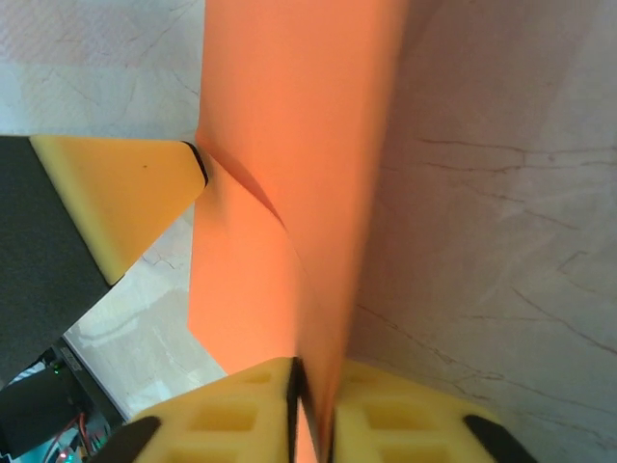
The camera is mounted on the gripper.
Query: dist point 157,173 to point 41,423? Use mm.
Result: Roughly 350 millimeters in a straight line.
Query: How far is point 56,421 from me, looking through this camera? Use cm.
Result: Roughly 33.4 centimeters.
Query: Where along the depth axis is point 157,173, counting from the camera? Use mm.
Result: 95 millimeters or so.
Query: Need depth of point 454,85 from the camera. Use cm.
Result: Maybe 6.5 centimeters.
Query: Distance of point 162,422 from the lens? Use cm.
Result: It's 6.1 centimeters away.
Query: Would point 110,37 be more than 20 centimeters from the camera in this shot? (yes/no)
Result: no
